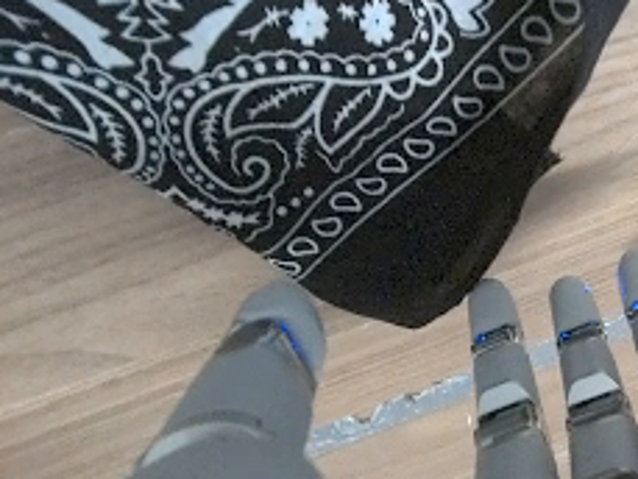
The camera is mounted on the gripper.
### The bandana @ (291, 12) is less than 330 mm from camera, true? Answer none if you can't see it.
yes

